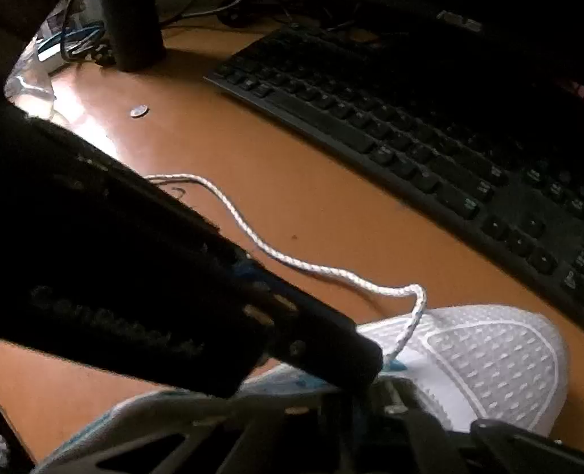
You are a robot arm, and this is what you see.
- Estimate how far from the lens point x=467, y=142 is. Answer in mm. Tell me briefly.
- Relative to the camera, point x=467, y=142 sits at a depth of 291 mm.
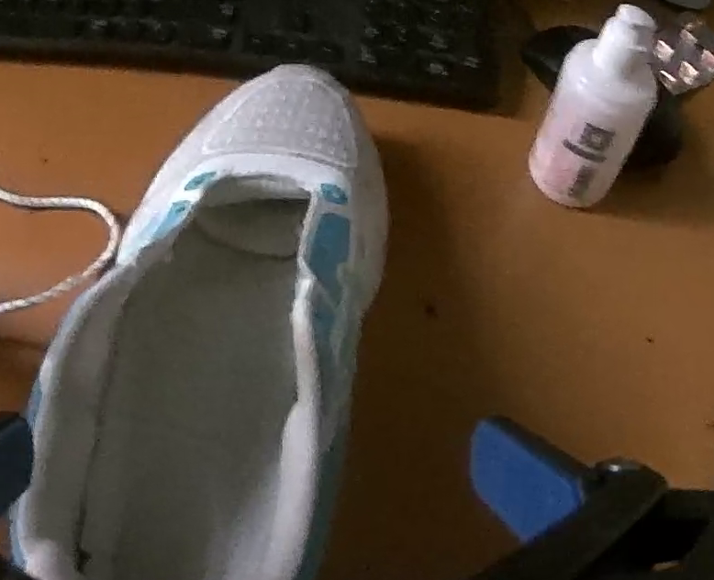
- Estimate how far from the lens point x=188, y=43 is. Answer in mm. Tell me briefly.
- Relative to the camera, point x=188, y=43 sits at a depth of 351 mm.
